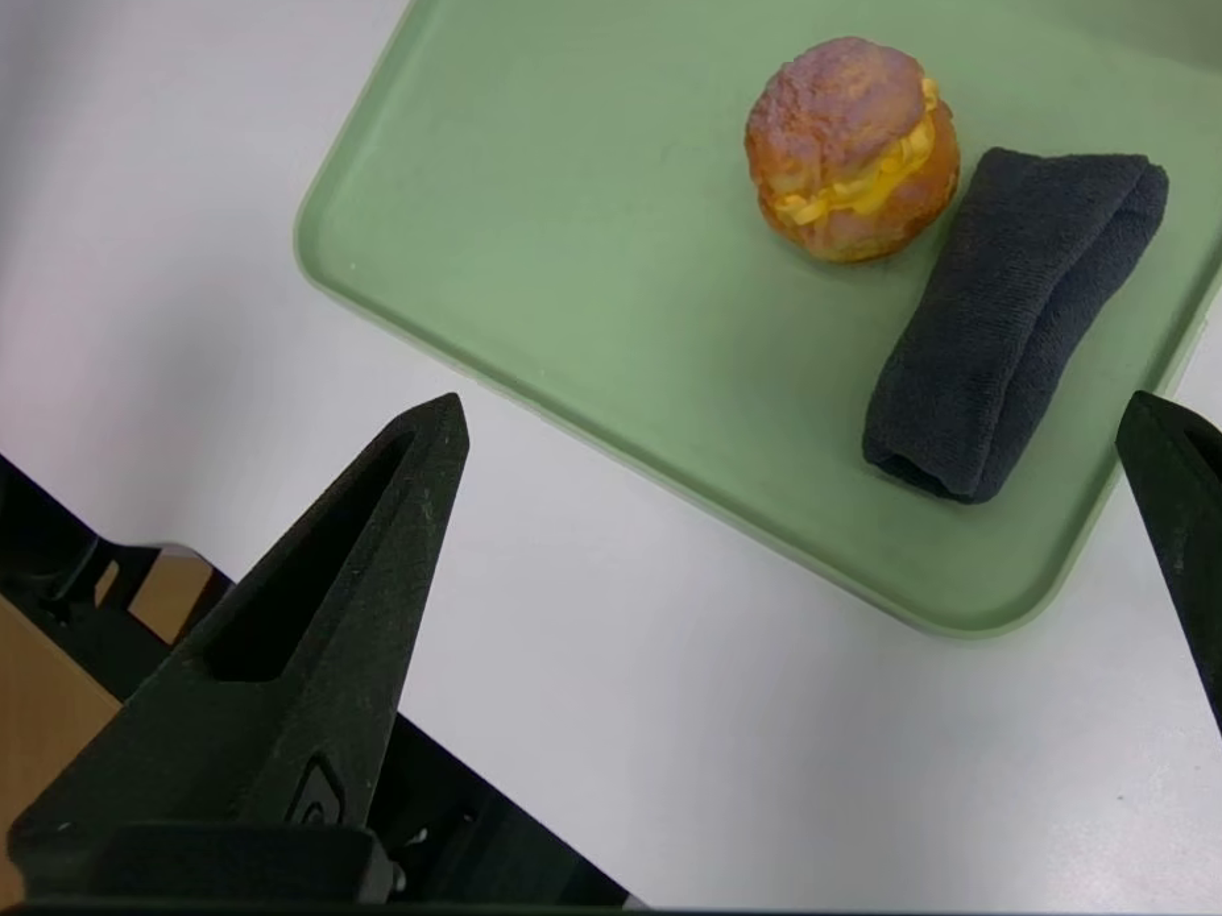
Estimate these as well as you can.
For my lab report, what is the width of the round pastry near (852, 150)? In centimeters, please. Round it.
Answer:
~7 cm
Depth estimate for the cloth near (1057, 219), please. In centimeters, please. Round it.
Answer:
~27 cm
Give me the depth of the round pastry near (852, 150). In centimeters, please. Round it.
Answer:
~29 cm
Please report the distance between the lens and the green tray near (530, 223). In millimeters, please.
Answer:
~386 mm
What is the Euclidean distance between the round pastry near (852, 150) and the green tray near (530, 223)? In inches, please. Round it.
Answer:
~6 in
